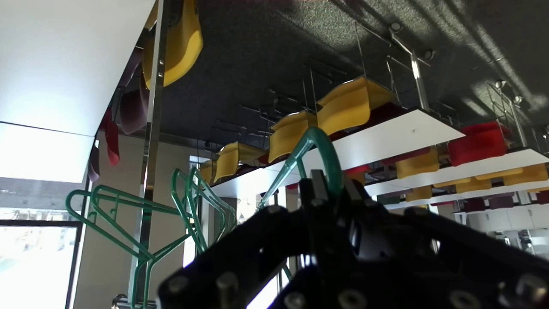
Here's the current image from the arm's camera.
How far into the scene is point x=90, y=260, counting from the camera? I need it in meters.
3.253 m

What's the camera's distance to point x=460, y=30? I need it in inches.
84.0 in

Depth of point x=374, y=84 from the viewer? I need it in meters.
1.992 m

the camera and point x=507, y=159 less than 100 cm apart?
nope

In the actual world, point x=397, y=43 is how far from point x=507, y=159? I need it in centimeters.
170.9 cm

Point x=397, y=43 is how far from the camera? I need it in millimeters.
2216 mm

